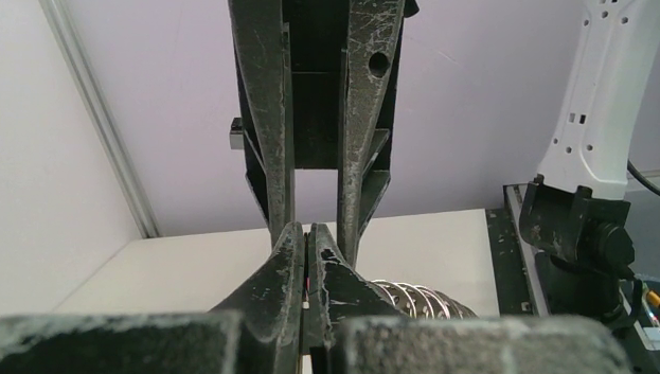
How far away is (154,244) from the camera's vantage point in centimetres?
90.2

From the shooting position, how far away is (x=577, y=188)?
0.412 metres

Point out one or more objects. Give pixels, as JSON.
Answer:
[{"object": "chain", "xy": [412, 297]}]

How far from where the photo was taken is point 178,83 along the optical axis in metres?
0.833

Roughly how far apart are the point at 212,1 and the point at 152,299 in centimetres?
49.9

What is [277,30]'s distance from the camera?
16.6 cm

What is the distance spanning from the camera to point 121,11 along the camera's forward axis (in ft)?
2.610

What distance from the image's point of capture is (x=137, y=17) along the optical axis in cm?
79.5

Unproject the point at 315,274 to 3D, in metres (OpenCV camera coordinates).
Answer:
(-0.003, 0.019, 0.101)

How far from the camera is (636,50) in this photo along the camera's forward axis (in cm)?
38.2

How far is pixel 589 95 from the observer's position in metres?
0.406

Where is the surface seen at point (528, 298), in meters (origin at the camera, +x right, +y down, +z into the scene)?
(0.231, 0.130, 0.543)

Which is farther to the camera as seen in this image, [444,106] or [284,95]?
[444,106]

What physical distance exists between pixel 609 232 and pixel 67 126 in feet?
2.779

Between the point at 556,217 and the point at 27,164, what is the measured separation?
774 mm

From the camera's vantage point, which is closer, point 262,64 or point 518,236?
point 262,64

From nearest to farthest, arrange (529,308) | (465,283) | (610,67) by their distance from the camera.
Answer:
(610,67) → (529,308) → (465,283)

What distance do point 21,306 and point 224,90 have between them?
18.78 inches
